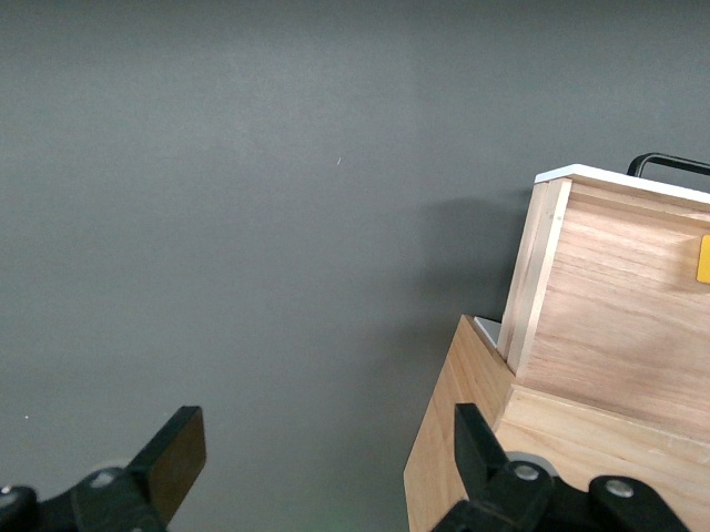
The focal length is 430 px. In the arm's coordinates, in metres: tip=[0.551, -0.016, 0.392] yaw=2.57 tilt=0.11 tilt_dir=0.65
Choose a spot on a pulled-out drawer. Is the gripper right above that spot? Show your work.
Pulled-out drawer: pixel (605, 443)
Where the gripper would land: (362, 260)
Error right in the picture: about 0.216 m
Error up in the picture: about -0.131 m
Picture right, in the arm's axes = (cos(yaw), sin(yaw)) = (cos(2.57), sin(2.57)) = (-0.841, 0.541)
Picture up, in the arm's axes = (-sin(yaw), cos(yaw)) = (-0.541, -0.841)
Move = error right * picture right + error up * picture up = 0.216 * (-0.841, 0.541) + (-0.131) * (-0.541, -0.841) = (-0.111, 0.227) m
New position = tip + move = (0.551, -0.016) + (-0.111, 0.227) = (0.440, 0.211) m
Distance to move = sqrt((-0.111)^2 + 0.227^2) = 0.253 m
Lined up (within 0.02 m)? 0.253 >= 0.02, so no
